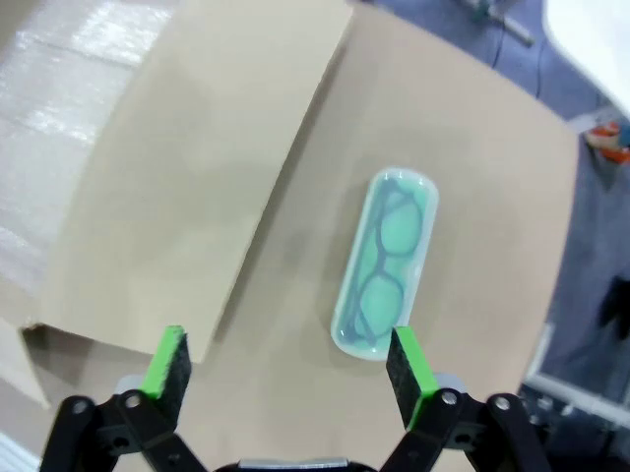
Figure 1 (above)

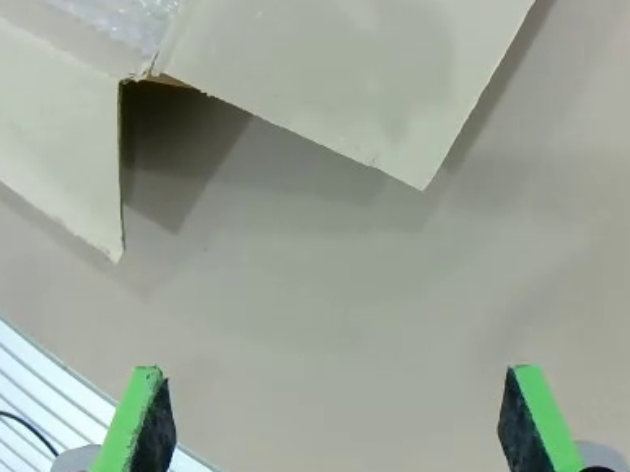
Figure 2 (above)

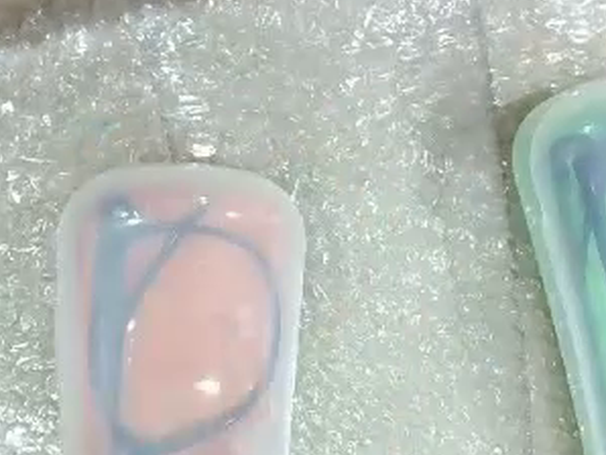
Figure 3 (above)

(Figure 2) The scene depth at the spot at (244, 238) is 0.316 m.
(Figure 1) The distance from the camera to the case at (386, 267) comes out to 0.286 m.
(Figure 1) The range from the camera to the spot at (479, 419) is 0.090 m.
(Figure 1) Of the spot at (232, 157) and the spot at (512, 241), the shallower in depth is the spot at (232, 157).
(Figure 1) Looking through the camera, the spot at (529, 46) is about 1.325 m away.
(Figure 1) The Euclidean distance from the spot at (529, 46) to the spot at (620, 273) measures 1.231 m.
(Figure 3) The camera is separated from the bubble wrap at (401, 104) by 0.204 m.
